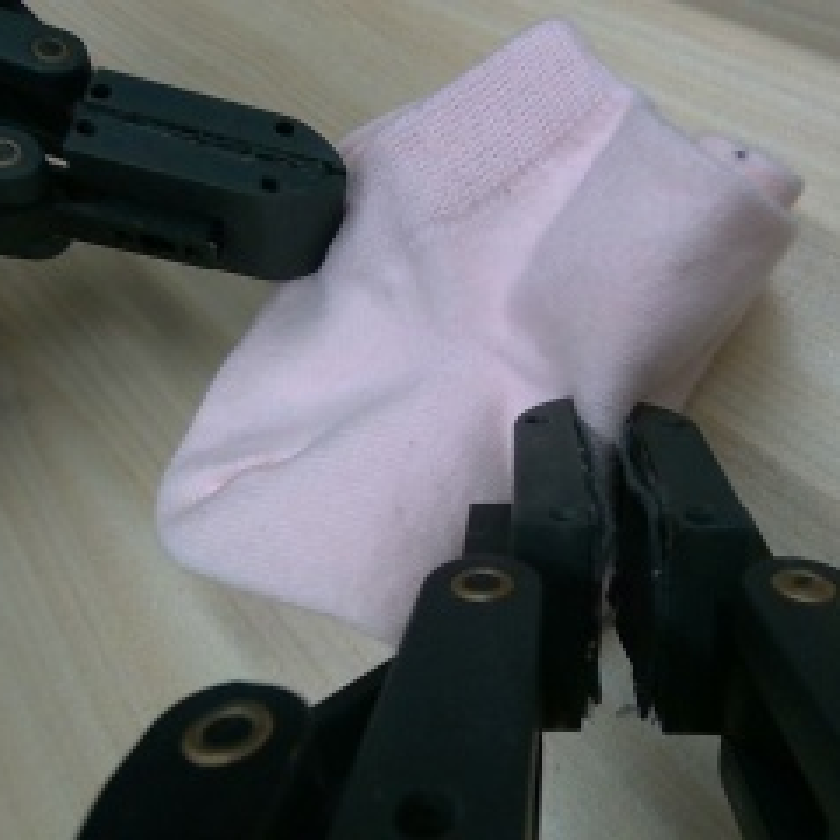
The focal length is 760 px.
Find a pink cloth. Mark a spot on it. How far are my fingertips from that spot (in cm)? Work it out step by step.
Where the fingertips would meet: at (594, 464), depth ≈ 11.2 cm
Pink cloth: at (565, 239), depth ≈ 9.1 cm
Ahead = object depth - fingertip depth = 9.1 - 11.2 = -2.1 cm
Right of the fingertips ≈ -0.5 cm
Down from the fingertips ≈ -2.8 cm
Straight-line distance = √(ahead² + right² + down²) = √((-2.1)² + (-0.5)² + (-2.8)²) = 3.5 cm
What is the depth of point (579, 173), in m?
0.098
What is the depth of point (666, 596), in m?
0.070
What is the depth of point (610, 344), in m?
0.087
